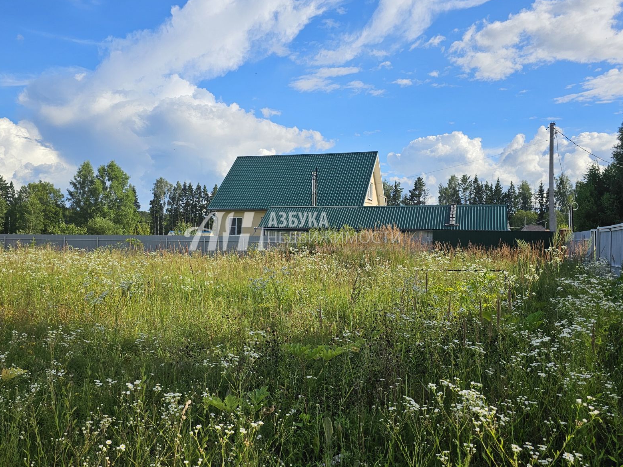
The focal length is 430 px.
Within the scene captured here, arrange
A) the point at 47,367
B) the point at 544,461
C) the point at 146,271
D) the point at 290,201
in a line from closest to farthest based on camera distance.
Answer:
the point at 544,461, the point at 47,367, the point at 146,271, the point at 290,201

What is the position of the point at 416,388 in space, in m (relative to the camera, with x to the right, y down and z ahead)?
(0.77, 1.14, 3.19)

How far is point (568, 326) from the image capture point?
4.32m

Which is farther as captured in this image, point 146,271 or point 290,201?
point 290,201

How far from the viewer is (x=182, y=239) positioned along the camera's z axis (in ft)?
71.1

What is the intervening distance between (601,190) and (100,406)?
3939cm

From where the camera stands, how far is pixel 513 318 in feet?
14.4

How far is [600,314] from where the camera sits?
4.15 metres

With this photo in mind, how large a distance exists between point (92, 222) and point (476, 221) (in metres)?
40.2

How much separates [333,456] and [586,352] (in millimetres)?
1934

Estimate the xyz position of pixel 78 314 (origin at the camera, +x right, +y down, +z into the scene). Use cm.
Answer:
(-292, 101, 522)

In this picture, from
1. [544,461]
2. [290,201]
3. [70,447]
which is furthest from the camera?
[290,201]

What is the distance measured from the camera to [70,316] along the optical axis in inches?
200

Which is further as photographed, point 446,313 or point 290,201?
point 290,201

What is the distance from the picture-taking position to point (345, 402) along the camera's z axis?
286 cm

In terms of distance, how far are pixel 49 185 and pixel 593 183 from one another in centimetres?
7077

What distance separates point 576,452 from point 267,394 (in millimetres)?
1691

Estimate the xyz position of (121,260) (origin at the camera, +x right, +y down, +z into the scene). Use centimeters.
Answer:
(-430, 61, 948)

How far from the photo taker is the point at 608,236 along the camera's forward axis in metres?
11.9

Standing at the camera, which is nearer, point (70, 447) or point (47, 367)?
point (70, 447)

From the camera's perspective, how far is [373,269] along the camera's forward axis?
774cm

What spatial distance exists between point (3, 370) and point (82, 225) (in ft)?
186

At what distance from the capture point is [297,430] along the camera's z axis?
269cm
